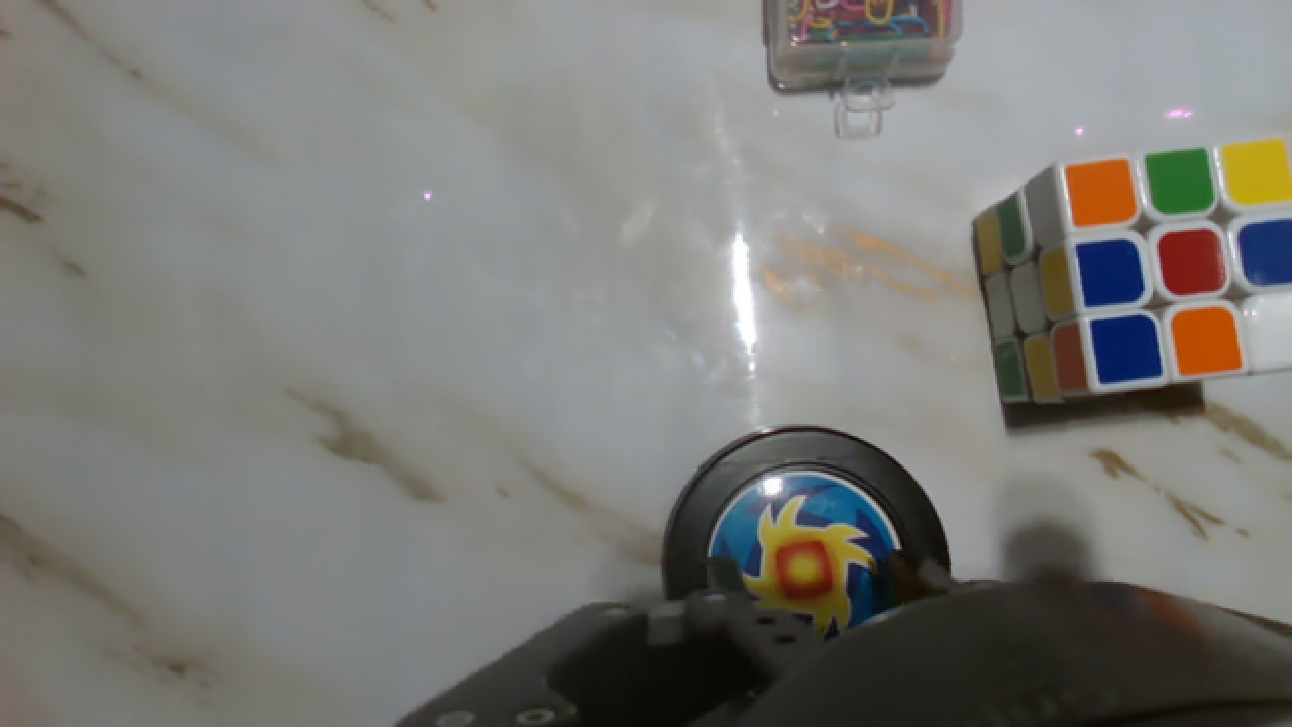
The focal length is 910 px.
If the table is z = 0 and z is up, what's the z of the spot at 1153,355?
approximately 5.6 centimetres
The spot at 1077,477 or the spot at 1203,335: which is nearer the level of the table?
the spot at 1077,477
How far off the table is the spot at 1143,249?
approximately 5.6 centimetres
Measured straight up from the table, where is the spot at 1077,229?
approximately 5.7 centimetres
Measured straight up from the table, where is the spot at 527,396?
approximately 0.0 centimetres
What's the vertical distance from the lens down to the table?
approximately 26.7 centimetres
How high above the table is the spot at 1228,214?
approximately 5.6 centimetres
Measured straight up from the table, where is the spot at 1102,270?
approximately 5.6 centimetres
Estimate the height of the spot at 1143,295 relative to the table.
approximately 5.6 centimetres
